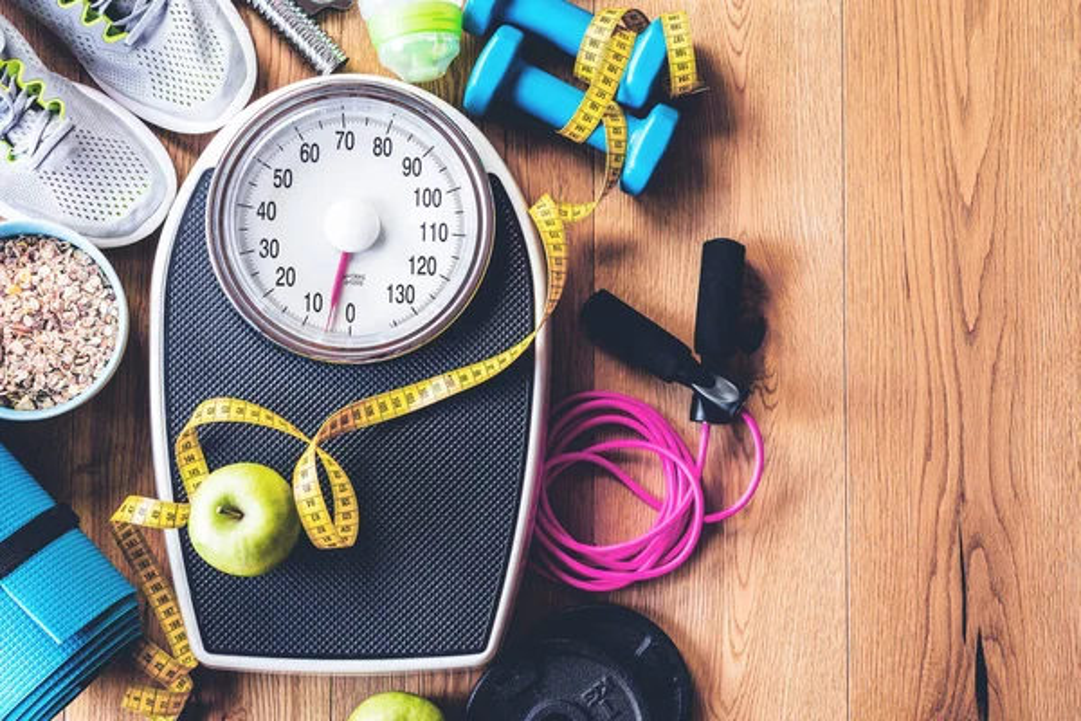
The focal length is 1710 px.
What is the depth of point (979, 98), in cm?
135.8
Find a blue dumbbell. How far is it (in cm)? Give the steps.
Position in the image: (563, 105)
Endpoints: (478, 62), (663, 155)
Size in pixels = sqrt((663 - 478)**2 + (155 - 62)**2) = 207 px
Real size ~ 15.7 cm
Distance from the camera = focal length * real size / size in pixels = 1710 * 15.7 / 207 = 129.7 cm
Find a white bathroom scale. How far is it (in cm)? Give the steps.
Position in the image: (345, 352)
Endpoints: (339, 76), (377, 671)
Size in pixels = sqrt((377 - 339)**2 + (671 - 76)**2) = 596 px
Real size ~ 43.3 cm
Distance from the camera = focal length * real size / size in pixels = 1710 * 43.3 / 596 = 124.2 cm
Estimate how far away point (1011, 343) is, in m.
1.351
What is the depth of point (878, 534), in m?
1.338
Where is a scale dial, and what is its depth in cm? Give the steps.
Position in the image: (352, 220)
Endpoints: (208, 235), (492, 206)
Size in pixels = sqrt((492 - 208)**2 + (235 - 206)**2) = 285 px
Real size ~ 20.7 cm
Distance from the camera = focal length * real size / size in pixels = 1710 * 20.7 / 285 = 124.2 cm
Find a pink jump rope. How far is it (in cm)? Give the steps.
Position in the image: (653, 431)
Endpoints: (588, 590), (728, 240)
Size in pixels = sqrt((728 - 588)**2 + (590 - 240)**2) = 377 px
Real size ~ 28.6 cm
Distance from the camera = focal length * real size / size in pixels = 1710 * 28.6 / 377 = 129.7 cm
